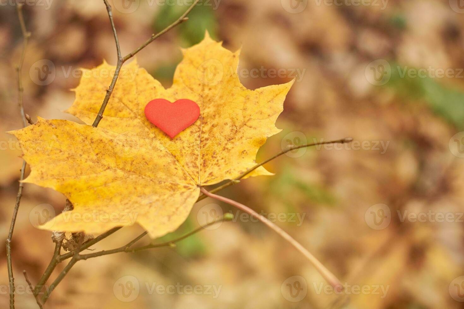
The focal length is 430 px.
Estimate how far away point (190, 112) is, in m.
0.25
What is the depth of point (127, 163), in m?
0.23
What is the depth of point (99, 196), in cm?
21.5
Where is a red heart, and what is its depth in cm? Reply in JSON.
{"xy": [172, 115], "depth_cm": 24.1}
